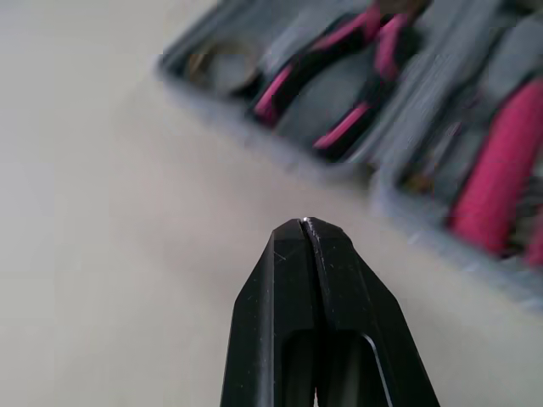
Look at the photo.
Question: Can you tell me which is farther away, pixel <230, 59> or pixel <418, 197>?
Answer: pixel <230, 59>

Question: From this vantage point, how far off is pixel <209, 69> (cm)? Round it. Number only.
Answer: 19

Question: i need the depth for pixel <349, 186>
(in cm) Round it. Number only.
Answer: 17

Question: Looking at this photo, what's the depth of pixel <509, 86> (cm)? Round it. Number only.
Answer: 18

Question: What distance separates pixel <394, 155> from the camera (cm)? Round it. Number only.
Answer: 16

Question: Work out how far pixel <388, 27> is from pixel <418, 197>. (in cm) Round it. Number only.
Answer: 10

